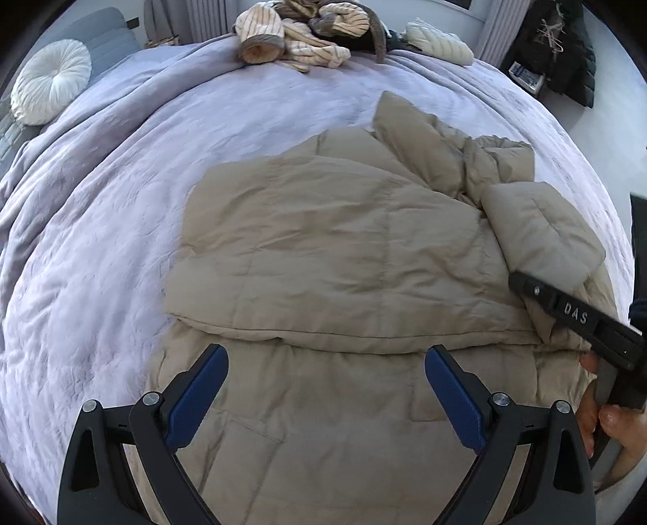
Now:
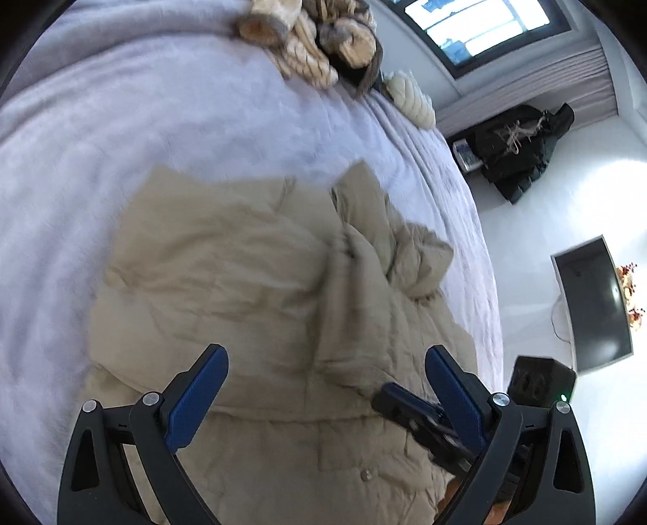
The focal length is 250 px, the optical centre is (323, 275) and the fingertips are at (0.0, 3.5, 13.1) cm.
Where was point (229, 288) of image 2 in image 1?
[275, 223]
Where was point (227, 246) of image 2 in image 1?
[268, 194]
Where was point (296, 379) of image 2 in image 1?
[366, 294]
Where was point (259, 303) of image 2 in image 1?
[307, 228]
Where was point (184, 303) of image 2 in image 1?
[239, 248]
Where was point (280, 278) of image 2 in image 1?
[323, 201]
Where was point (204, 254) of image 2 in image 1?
[250, 207]
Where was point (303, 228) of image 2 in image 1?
[340, 158]
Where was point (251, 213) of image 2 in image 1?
[283, 162]
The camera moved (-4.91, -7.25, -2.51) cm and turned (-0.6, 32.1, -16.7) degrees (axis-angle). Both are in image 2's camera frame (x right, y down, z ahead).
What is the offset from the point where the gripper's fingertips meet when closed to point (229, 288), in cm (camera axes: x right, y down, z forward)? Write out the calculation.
Same point in image 1: (275, 223)
Lens distortion: small
With the camera's turn undone = (275, 223) rotated by (0.6, -32.1, 16.7) degrees = (120, 163)
Parallax in y = 163 - 288 = -125 px
Pixels from centre = 163 - 275 = -112 px
Depth = (focal length × move down - pixels from centre × move ahead) / parallax = (250 × (-7.25) - (-112) × (-2.51)) / (-125) = (-1812.5 - 281.12) / (-125) = -2093.62 / (-125) = 16.7 cm
Right of the camera ≈ -6.7 cm
Down from the camera ≈ 0.9 cm
From the fingertips = (right, down, depth) - fingertips = (-6.7, 0.9, 16.7) - (0.0, 3.5, 13.1) = (-6.7, -2.6, 3.6) cm
Between the fingers? no
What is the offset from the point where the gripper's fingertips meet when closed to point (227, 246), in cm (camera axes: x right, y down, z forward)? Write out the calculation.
Same point in image 1: (268, 194)
Lens distortion: small
With the camera's turn undone = (268, 194) rotated by (0.6, -32.1, 16.7) degrees = (121, 123)
Parallax in y = 123 - 246 = -123 px
Pixels from centre = 123 - 275 = -152 px
Depth = (focal length × move down - pixels from centre × move ahead) / parallax = (250 × (-7.25) - (-152) × (-2.51)) / (-123) = (-1812.5 - 381.52) / (-123) = -2194.02 / (-123) = 17.8 cm
Right of the camera ≈ -7.3 cm
Down from the camera ≈ -2.1 cm
From the fingertips = (right, down, depth) - fingertips = (-7.3, -2.1, 17.8) - (0.0, 3.5, 13.1) = (-7.3, -5.6, 4.7) cm
Between the fingers? no
